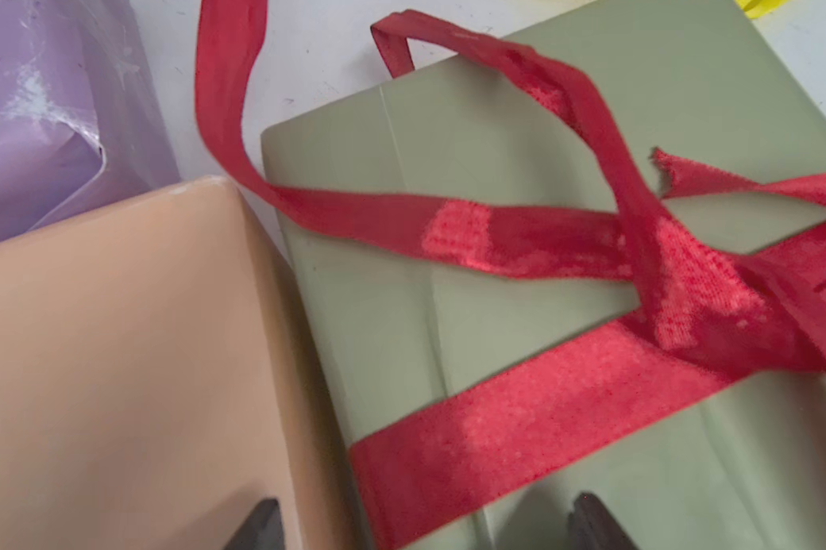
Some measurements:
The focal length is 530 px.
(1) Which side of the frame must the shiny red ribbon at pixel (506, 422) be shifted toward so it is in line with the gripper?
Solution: left
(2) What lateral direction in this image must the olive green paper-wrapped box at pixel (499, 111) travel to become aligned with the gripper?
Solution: left
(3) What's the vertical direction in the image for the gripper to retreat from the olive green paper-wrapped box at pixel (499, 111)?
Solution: down
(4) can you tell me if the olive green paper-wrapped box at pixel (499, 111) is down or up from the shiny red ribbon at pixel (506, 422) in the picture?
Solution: up
